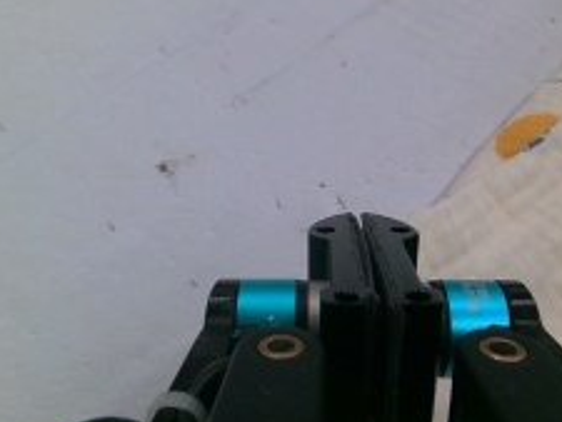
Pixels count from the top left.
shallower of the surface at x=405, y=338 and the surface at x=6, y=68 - The surface at x=405, y=338
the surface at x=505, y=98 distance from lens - 21.6 cm
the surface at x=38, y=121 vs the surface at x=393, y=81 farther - The surface at x=393, y=81
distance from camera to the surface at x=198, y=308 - 15.3 cm
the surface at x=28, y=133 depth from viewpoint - 18.4 cm
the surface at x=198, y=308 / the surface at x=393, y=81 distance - 12.1 cm
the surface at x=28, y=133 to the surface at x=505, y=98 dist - 17.8 cm
